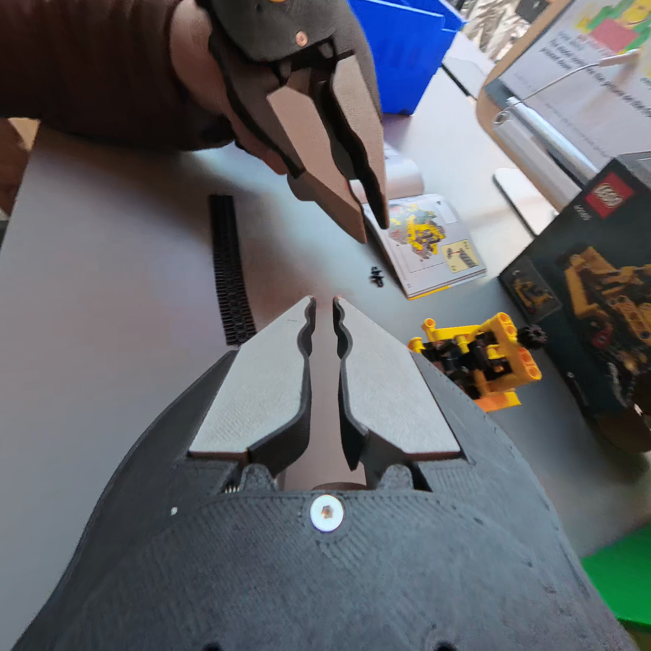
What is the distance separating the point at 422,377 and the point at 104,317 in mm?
198

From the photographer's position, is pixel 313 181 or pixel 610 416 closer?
pixel 313 181

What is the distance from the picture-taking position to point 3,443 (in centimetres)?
13.8

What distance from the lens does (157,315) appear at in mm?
186

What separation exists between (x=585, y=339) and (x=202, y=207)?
325 mm

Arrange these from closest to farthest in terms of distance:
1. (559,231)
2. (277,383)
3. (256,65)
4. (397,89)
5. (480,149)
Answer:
1. (277,383)
2. (256,65)
3. (559,231)
4. (397,89)
5. (480,149)

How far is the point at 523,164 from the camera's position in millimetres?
270

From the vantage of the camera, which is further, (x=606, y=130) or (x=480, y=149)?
(x=480, y=149)

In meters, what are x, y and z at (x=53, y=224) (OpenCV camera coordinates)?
(-0.202, -0.074, 0.202)

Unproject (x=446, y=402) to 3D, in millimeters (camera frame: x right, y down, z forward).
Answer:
(34, 22, 77)

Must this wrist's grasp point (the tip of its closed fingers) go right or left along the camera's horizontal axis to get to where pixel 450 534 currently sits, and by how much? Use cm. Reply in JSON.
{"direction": "right", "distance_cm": 2.2}

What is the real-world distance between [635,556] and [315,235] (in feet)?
0.955

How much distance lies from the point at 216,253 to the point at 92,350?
4.15 inches

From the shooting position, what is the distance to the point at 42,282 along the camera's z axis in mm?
181

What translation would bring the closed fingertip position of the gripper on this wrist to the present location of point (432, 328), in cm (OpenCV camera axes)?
(7.9, 1.6, 4.8)

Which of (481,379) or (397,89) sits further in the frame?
(397,89)

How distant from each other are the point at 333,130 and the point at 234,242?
4.39 inches

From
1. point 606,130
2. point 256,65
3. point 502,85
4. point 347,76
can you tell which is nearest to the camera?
point 256,65

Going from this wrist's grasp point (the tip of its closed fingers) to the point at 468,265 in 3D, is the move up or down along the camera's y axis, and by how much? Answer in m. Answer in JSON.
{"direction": "up", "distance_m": 0.044}

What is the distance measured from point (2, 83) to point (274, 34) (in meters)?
0.225

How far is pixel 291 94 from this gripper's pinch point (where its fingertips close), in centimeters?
11.6

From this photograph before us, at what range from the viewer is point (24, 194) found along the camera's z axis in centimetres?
20.9

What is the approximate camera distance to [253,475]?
5.8 cm

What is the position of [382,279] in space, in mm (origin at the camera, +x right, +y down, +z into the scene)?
(50, -40, 239)

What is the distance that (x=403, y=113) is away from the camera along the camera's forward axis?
15.66 inches

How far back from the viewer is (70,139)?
0.246 metres

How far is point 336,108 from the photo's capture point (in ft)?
0.549
